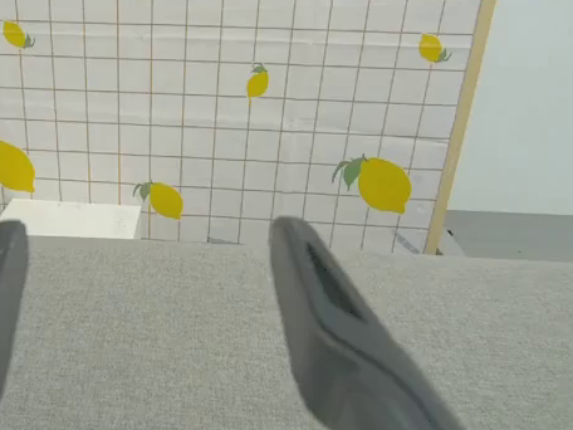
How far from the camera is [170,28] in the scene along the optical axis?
0.855 metres

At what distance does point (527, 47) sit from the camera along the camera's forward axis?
111.7 cm

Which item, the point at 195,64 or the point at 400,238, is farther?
the point at 400,238

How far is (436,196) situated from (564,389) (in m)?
0.676

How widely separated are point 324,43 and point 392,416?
866 mm

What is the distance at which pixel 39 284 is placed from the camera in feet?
1.259

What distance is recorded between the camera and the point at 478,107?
3.775 ft

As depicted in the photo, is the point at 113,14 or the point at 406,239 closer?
the point at 113,14

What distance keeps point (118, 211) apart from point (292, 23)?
38.6 centimetres

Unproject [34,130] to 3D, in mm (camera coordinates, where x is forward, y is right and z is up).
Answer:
(895, -388, 134)

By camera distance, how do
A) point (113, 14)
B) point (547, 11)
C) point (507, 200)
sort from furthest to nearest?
1. point (507, 200)
2. point (547, 11)
3. point (113, 14)

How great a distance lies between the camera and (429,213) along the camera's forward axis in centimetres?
103.9

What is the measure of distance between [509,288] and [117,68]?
0.622 meters

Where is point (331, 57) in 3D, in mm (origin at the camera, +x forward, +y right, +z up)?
(907, 59, 225)

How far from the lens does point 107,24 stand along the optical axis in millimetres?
840

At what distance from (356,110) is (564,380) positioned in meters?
0.625

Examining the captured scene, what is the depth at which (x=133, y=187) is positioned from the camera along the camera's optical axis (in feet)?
3.160

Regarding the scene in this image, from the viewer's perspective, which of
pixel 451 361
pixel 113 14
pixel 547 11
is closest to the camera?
pixel 451 361

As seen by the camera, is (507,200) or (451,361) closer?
(451,361)

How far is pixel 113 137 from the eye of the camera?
918mm

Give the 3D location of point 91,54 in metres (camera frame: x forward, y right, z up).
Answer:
(0.856, -0.282, 0.238)

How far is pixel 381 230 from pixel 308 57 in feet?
1.013

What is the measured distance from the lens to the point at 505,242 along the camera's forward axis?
1.289 meters
